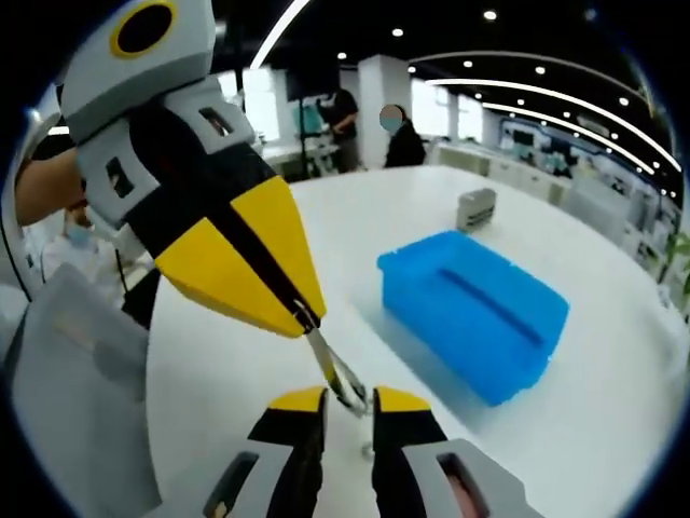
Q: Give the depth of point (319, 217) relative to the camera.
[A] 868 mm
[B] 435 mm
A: [B] 435 mm
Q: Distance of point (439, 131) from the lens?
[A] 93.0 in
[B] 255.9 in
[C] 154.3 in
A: [C] 154.3 in
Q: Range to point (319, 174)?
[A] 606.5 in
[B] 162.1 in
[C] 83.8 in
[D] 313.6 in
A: [C] 83.8 in
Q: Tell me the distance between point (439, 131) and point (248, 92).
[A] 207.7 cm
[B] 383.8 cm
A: [B] 383.8 cm
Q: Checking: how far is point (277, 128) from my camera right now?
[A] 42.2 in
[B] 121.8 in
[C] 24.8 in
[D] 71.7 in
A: [B] 121.8 in
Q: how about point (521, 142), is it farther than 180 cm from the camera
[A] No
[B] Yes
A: [B] Yes
